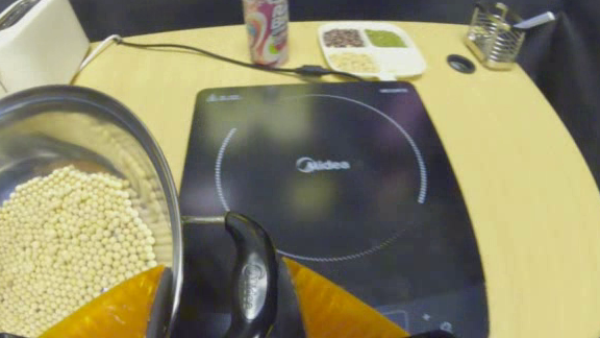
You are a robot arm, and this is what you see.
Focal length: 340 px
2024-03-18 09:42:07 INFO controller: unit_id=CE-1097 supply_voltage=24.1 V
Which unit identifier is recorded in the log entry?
The recorded unit identifier is CE-1097.
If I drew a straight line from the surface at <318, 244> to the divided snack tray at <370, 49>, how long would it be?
0.372 meters
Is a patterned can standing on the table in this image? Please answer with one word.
Yes
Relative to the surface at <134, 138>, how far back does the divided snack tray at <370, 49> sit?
0.326 meters
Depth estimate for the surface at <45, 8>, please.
0.342 meters
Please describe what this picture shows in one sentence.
The picture shows a metal pot of pale, round beans held beside a black Midea induction cooktop on a light wooden table, with a can and a divided white tray behind it.
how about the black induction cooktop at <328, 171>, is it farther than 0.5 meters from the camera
no
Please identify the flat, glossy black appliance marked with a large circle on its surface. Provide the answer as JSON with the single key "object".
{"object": "induction cooktop"}
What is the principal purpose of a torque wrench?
A torque wrench is used to tighten a fastener to a specified torque.
